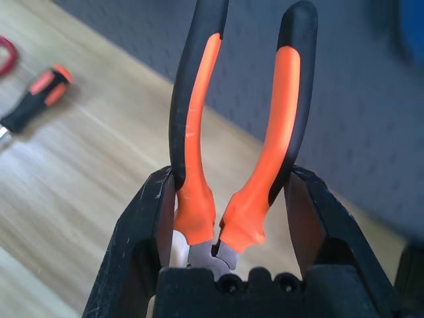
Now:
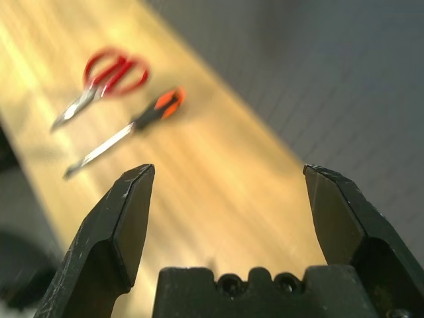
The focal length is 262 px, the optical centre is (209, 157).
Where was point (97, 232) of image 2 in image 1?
on the gripper
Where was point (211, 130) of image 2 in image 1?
[115, 109]
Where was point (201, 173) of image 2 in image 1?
[112, 163]
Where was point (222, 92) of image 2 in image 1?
[120, 59]
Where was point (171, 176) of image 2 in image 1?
[73, 176]
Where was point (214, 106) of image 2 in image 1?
[113, 79]
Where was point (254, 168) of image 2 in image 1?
hidden
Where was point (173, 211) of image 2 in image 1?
[84, 218]
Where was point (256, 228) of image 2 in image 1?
hidden
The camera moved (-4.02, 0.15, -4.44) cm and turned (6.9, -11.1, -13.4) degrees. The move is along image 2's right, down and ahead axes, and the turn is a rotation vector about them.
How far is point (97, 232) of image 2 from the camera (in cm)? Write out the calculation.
Match in image 1: it moves with the camera, so can't triangulate
Estimated depth ≈ 7.8 cm
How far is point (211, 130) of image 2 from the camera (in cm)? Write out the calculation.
Match in image 1: (115, 109)
Lens distortion: small
With the camera's turn undone = (115, 109) rotated by (-6.9, 11.1, 13.4) degrees = (179, 129)
Parallax in x = 179 - 211 = -32 px
Pixels from centre = 179 - 209 = -30 px
Depth = (focal length · move right - pixels from centre · move ahead) / parallax = (262 · (-4.02) - (-30) · (-4.44)) / (-32) = (-1053.24 - 133.2) / (-32) = -1186.44 / (-32) = 37.1 cm
